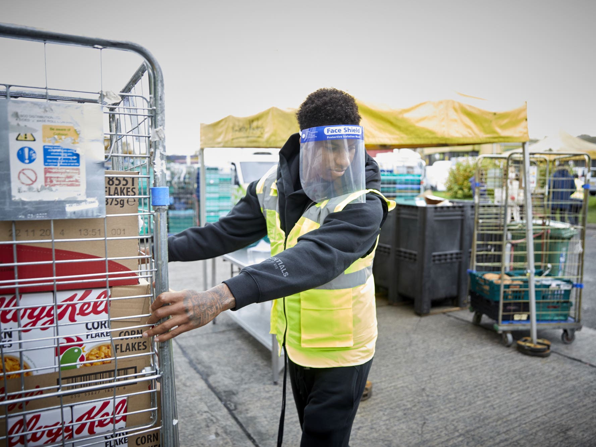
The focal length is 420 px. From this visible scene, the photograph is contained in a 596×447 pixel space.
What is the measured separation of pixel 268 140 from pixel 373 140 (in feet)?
3.34

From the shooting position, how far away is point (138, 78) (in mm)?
1453

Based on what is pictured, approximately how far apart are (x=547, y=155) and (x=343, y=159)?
3793mm

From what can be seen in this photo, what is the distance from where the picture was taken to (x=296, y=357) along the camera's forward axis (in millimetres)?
1877

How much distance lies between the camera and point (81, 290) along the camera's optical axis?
1308 millimetres

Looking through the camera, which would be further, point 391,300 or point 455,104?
point 391,300

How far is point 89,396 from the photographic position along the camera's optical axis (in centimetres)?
134

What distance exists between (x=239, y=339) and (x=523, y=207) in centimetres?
444

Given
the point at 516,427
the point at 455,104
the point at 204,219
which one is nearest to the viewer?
the point at 516,427

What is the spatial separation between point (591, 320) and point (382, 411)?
3.62 metres

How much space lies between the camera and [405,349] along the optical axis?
14.0 feet

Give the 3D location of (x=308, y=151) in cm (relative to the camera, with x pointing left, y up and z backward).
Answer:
(-4, 31, -178)

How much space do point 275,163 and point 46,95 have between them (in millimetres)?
4551

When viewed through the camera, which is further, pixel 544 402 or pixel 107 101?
pixel 544 402

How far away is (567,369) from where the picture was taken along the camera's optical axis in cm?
382

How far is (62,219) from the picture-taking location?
1.25m

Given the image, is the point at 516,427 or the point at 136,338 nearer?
the point at 136,338

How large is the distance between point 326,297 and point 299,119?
2.73 ft

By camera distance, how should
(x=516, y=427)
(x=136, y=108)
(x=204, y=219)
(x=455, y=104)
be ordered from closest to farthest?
(x=136, y=108) < (x=516, y=427) < (x=455, y=104) < (x=204, y=219)

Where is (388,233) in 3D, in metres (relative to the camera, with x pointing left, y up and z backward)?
(-1.23, -0.14, -5.71)

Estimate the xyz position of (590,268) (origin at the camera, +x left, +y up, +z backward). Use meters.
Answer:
(-5.53, -0.84, -7.84)

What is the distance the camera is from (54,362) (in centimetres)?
130

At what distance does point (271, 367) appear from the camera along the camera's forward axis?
3.89 metres
